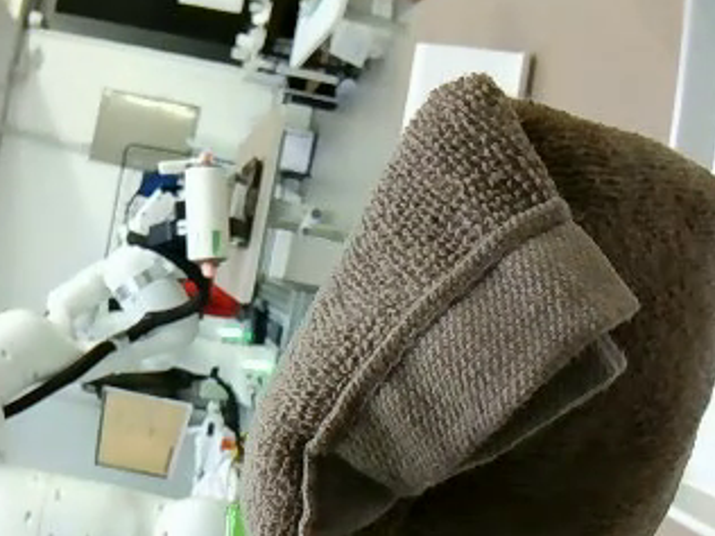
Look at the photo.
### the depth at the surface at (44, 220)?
The depth of the surface at (44, 220) is 511.7cm.

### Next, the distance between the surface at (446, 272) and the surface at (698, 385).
A straight line from the surface at (446, 272) to the surface at (698, 385) would be 5.5cm long.

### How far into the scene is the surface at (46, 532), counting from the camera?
In this image, the depth of the surface at (46, 532) is roughly 87.1cm.

